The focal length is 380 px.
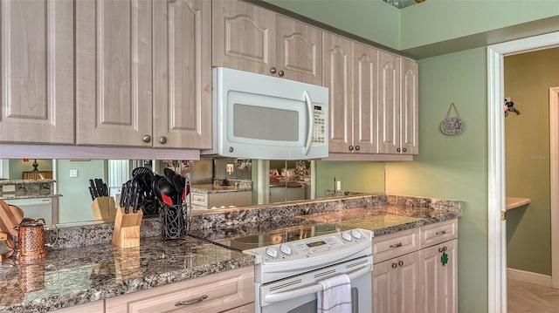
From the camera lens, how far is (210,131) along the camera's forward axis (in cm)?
180

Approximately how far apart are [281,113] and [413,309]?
5.02ft

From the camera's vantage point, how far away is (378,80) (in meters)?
2.71

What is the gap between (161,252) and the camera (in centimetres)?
157

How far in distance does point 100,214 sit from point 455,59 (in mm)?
2647

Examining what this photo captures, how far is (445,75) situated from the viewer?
9.68 ft

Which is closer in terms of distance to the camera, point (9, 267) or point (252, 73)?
point (9, 267)

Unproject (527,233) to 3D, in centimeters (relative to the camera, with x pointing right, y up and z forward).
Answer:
(262, -81, 403)

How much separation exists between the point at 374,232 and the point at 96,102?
1.52 metres

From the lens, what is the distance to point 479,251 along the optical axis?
2.76 meters

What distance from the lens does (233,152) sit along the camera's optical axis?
1820mm

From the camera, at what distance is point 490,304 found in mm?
2730

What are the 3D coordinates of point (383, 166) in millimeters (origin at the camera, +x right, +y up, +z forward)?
(909, -84, 3314)

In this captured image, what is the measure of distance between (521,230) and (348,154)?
9.03 ft

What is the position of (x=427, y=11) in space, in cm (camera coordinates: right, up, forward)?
(106, 104, 273)

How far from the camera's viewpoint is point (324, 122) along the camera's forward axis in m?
2.25

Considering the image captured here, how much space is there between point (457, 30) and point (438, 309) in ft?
6.32

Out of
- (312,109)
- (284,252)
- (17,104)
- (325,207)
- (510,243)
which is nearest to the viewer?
(17,104)

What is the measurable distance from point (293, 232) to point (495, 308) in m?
1.76

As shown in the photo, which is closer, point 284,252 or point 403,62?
point 284,252

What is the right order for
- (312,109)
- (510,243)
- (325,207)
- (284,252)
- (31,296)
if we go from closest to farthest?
1. (31,296)
2. (284,252)
3. (312,109)
4. (325,207)
5. (510,243)

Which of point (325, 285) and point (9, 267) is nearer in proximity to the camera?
point (9, 267)

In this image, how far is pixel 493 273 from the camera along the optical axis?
107 inches
